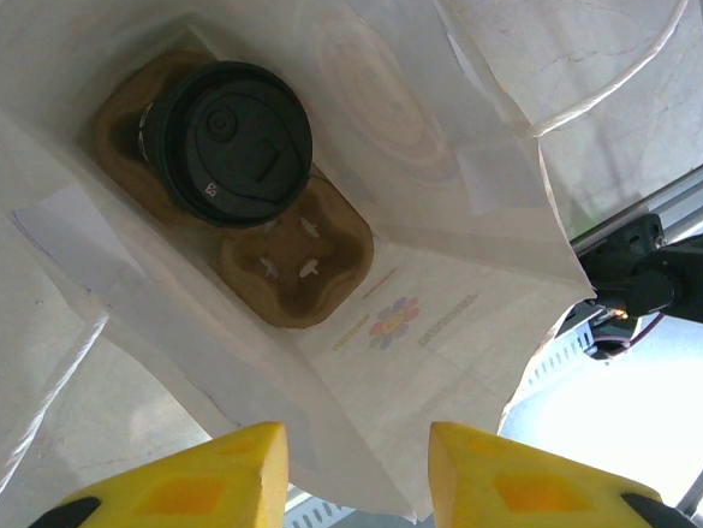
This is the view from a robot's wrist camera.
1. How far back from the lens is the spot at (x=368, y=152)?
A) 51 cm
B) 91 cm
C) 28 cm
C) 28 cm
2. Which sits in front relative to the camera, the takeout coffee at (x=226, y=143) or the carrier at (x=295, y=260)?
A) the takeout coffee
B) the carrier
A) the takeout coffee
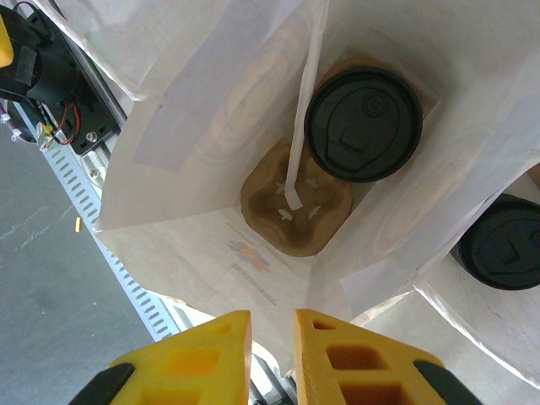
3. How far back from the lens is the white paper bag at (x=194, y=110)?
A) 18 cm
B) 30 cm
A) 18 cm
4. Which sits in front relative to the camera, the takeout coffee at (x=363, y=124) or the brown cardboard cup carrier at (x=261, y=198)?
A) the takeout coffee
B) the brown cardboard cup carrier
A) the takeout coffee
